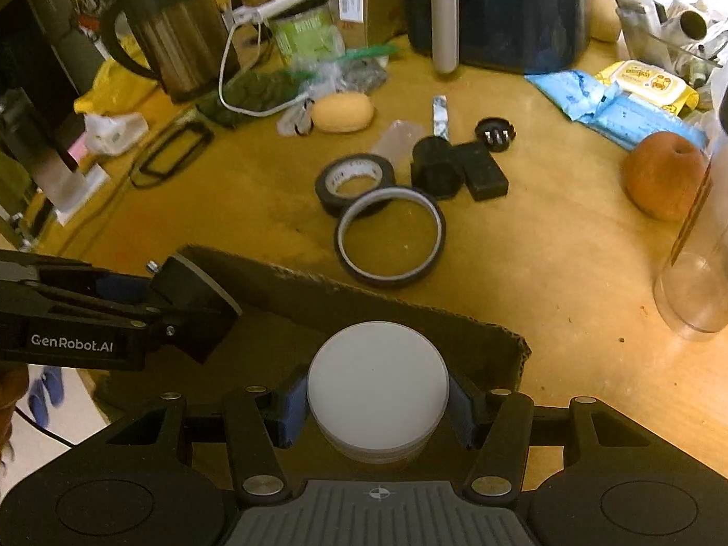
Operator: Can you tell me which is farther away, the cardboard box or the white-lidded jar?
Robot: the cardboard box
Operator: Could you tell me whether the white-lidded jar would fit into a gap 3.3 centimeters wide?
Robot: no
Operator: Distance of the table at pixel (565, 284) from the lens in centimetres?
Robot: 26.4 centimeters
